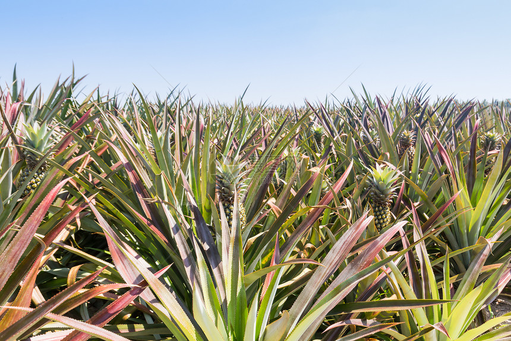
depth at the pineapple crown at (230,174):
1.17 m
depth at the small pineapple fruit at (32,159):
1.44 m
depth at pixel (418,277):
1.07 m
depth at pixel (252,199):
1.31 m
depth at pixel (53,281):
1.23 m
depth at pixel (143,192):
1.27 m
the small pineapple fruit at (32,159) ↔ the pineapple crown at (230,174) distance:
0.86 m
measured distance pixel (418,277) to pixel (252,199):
0.59 m
